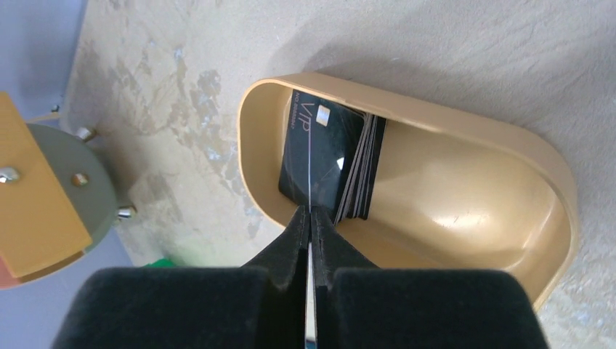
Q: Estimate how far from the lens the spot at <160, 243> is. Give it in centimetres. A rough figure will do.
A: 54 cm
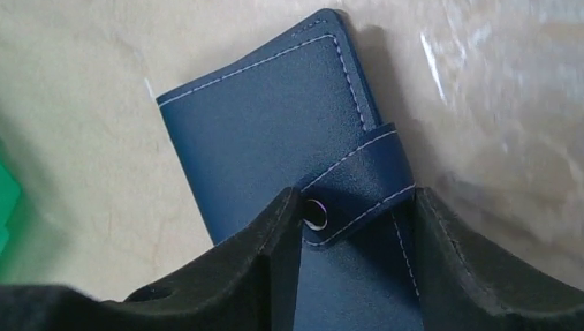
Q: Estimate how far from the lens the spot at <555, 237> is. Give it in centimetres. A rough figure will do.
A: 14 cm
